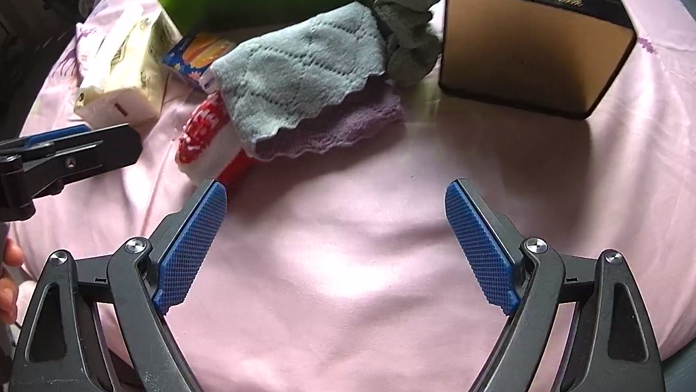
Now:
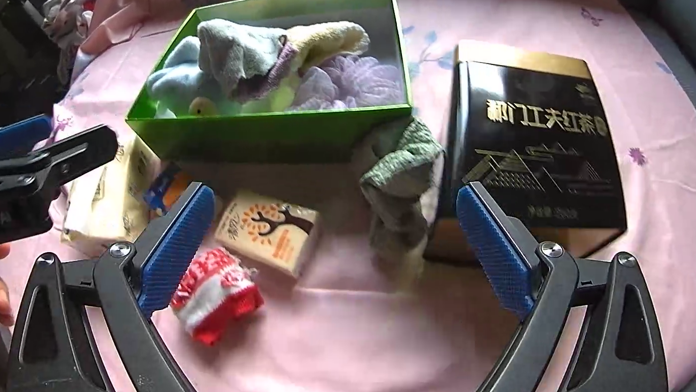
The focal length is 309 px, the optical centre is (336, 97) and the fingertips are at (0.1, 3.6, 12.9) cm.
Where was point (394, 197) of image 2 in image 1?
[406, 8]
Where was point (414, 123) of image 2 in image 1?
out of view
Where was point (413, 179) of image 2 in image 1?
out of view
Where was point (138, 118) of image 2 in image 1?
out of view
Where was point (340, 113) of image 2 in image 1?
out of view
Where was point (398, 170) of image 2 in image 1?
out of view
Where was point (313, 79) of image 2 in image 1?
out of view
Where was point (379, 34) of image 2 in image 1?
out of view
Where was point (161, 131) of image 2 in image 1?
[186, 2]
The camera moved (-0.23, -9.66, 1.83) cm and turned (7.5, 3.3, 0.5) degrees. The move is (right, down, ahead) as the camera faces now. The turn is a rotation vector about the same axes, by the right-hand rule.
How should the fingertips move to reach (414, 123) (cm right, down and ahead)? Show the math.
Same point in image 1: out of view, so can't triangulate
Depth ≈ 21.1 cm
Right of the camera ≈ 5.5 cm
Down from the camera ≈ 1.8 cm
Offset = (right, down, depth) - fingertips = (5.5, 1.8, 21.1) - (0.1, 3.6, 12.9) = (5.4, -1.8, 8.2) cm
Is that point where the fingertips would close? no
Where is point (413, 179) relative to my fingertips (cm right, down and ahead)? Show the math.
Same point in image 1: out of view, so can't triangulate
Depth ≈ 17.5 cm
Right of the camera ≈ 4.6 cm
Down from the camera ≈ 4.8 cm
Offset = (right, down, depth) - fingertips = (4.6, 4.8, 17.5) - (0.1, 3.6, 12.9) = (4.5, 1.2, 4.6) cm
Is that point where the fingertips would close? no
